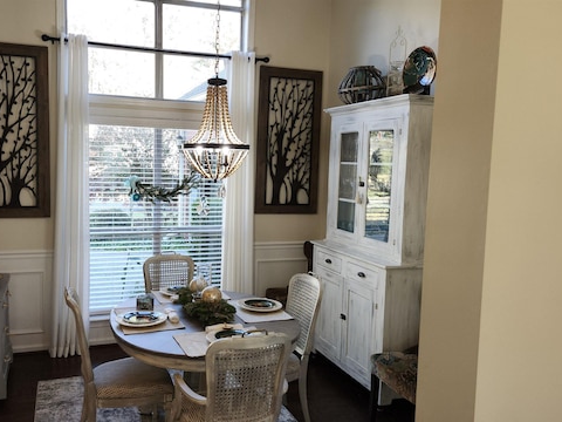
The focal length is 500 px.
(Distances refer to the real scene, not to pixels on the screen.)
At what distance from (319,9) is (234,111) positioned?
1434mm

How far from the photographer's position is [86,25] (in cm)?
443

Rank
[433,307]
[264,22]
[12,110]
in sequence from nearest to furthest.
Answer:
1. [433,307]
2. [12,110]
3. [264,22]

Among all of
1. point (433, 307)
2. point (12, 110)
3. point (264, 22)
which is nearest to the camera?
point (433, 307)

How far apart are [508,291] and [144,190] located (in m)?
3.89

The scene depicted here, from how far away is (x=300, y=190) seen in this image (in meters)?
5.26

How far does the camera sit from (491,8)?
41.8 inches

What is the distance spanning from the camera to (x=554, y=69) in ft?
3.64

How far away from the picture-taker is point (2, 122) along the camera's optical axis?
13.6 feet

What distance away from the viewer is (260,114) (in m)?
5.00

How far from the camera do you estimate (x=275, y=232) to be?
5223 mm

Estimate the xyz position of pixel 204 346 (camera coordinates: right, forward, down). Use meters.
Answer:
(-0.41, 2.68, 0.73)

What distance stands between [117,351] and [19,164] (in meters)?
1.87

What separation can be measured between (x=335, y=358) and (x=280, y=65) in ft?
9.35

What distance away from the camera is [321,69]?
5228mm

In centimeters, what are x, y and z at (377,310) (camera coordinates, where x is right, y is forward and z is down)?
(69, 368, 71)

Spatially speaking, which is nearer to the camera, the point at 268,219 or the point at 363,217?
the point at 363,217

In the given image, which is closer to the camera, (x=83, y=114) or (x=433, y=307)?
(x=433, y=307)

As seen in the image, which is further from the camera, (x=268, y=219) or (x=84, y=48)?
(x=268, y=219)

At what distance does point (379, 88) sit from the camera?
13.5ft

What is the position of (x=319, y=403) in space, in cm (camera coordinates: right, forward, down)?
(28, 374, 142)

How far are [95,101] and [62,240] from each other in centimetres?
127

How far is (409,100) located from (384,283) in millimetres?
1269
